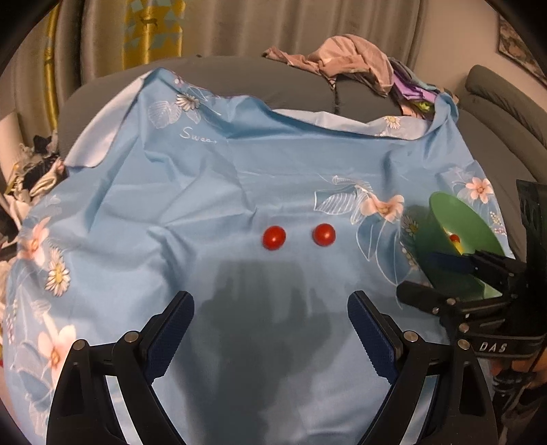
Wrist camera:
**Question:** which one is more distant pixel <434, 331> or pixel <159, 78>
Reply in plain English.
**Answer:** The farther one is pixel <159, 78>.

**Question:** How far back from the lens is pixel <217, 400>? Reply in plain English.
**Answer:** Estimated at 130 mm.

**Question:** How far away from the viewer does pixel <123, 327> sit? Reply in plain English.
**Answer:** Its depth is about 152 mm.

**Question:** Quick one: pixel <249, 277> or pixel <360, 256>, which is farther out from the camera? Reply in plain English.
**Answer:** Pixel <360, 256> is the farther one.

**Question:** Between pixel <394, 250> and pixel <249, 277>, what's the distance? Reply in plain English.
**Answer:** My estimate is 181 mm.

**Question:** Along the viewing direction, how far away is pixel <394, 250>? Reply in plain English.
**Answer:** I'd estimate 235 mm.

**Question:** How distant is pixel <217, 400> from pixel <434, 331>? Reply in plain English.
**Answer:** roughly 236 mm

